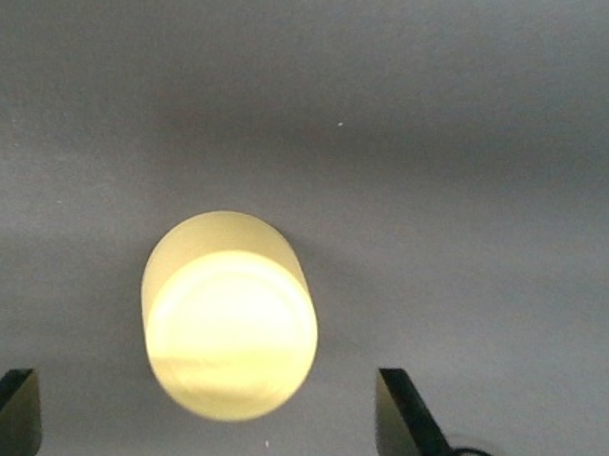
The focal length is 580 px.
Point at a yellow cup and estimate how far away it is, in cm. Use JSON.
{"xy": [231, 333], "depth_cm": 18.8}
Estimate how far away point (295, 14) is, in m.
0.28
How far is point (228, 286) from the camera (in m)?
0.19
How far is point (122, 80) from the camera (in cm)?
27.4
